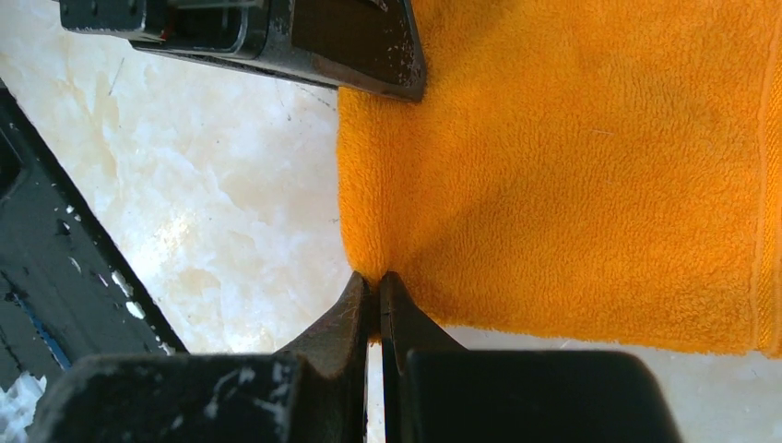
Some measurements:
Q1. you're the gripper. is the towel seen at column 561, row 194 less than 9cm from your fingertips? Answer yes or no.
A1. Yes

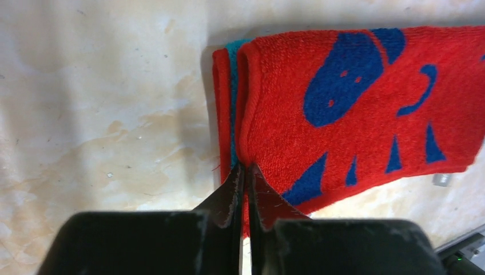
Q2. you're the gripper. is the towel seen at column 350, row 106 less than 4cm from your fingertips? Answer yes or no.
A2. No

